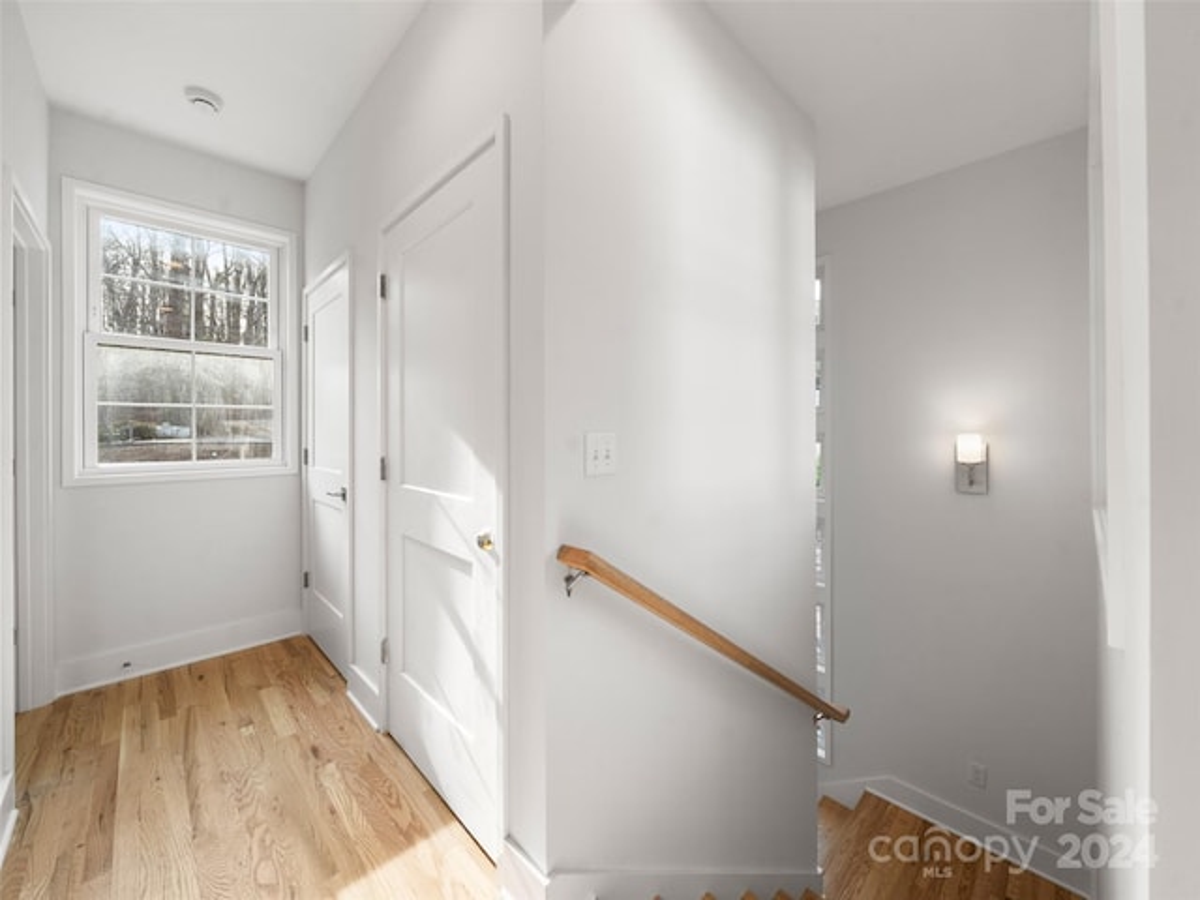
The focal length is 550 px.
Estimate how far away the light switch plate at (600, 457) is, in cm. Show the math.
Edge pixels: (600, 432), (600, 476)
Real span ≈ 11.8 cm
Span in the image = 476 − 432 = 44 px
Depth = focal length × real span / span in the image = 550 × 11.8 / 44 = 147.5 cm
